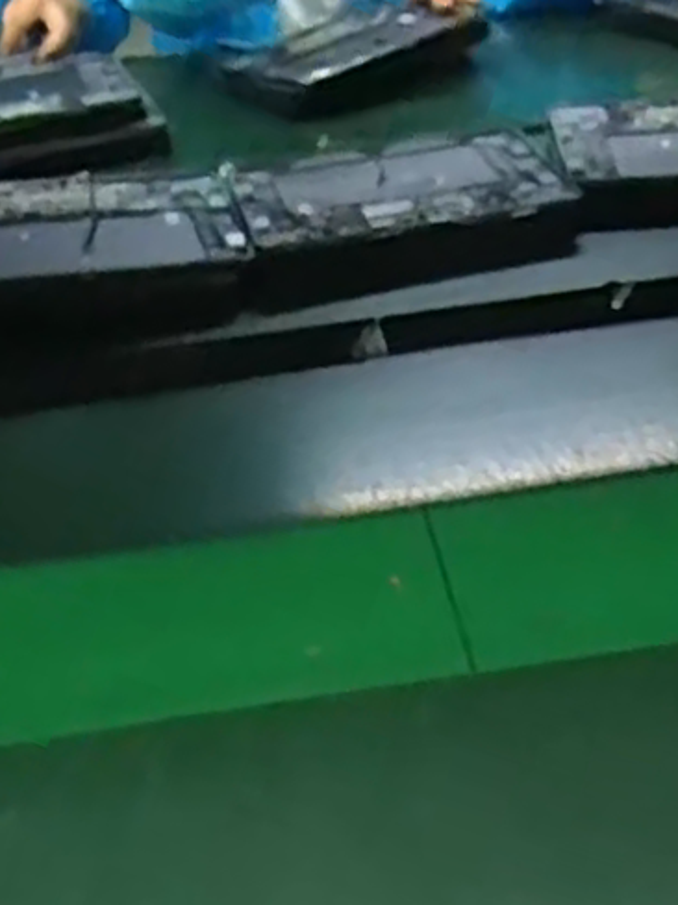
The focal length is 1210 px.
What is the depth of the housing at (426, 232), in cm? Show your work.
Endpoints: (254, 250), (575, 187)
True span ≈ 26.2 cm
Span in the image = sqrt((575 - 254)^2 + (250 - 187)^2) = 327 px
Depth = focal length * true span / span in the image = 1210 * 26.2 / 327 = 96.9 cm
